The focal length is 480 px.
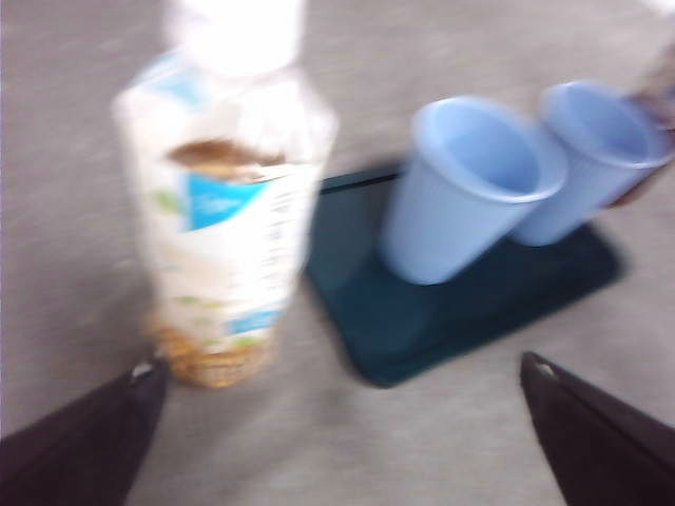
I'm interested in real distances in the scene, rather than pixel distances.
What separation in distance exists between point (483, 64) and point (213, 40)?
50.3 cm

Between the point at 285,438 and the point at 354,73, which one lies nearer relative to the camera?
the point at 285,438

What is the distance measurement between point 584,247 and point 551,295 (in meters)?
0.07

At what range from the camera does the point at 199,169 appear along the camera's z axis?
0.431ft

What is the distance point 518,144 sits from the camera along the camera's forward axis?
0.30 metres

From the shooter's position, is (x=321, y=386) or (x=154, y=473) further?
(x=321, y=386)

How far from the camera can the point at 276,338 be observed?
296 millimetres

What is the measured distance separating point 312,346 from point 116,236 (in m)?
0.14

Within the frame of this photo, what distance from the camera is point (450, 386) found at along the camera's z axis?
0.31 metres

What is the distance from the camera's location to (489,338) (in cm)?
32.7

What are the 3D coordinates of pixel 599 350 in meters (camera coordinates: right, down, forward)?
(0.186, 0.071, 0.354)

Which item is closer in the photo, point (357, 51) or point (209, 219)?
point (209, 219)

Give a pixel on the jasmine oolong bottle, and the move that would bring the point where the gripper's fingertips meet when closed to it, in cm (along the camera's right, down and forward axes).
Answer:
(227, 199), offset (-3.4, -4.5, 1.2)

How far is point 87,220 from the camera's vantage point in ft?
1.01

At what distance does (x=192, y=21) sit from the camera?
0.372ft

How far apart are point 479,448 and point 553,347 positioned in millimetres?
102

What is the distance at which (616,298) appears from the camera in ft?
1.28

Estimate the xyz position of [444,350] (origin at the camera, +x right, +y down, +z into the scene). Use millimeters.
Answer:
(65, 64, 316)
